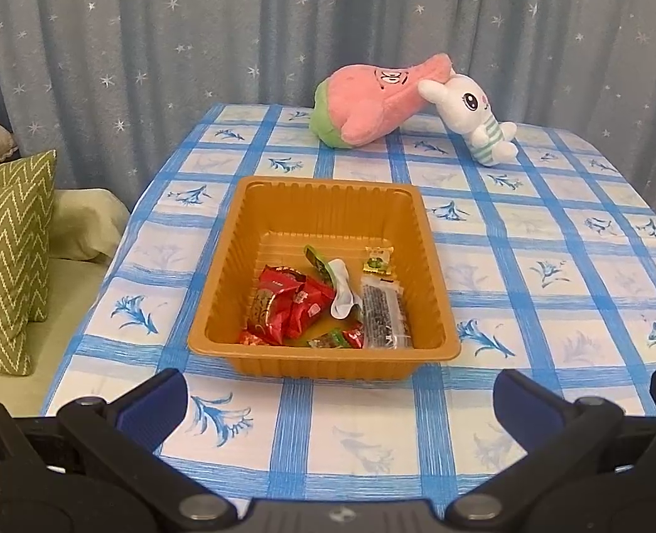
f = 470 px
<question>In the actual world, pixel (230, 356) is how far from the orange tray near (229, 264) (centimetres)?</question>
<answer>12.1 centimetres.</answer>
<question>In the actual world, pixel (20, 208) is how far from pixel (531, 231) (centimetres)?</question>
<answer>90.7 centimetres.</answer>
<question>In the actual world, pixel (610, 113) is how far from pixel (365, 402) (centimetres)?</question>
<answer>97.3 centimetres.</answer>
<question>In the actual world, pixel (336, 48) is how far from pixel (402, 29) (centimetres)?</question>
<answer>16.1 centimetres.</answer>
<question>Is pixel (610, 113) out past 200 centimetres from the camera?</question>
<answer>Nope.</answer>
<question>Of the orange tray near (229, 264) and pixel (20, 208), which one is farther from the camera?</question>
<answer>Pixel (20, 208).</answer>
